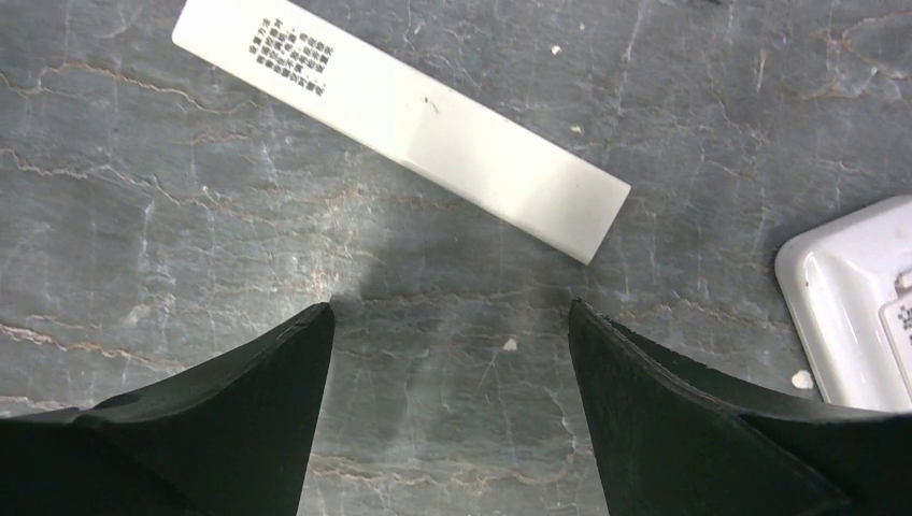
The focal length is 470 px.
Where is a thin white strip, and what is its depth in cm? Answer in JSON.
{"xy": [260, 38], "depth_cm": 14.5}
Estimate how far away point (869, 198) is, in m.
0.149
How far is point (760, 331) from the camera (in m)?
0.152
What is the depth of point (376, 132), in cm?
14.6
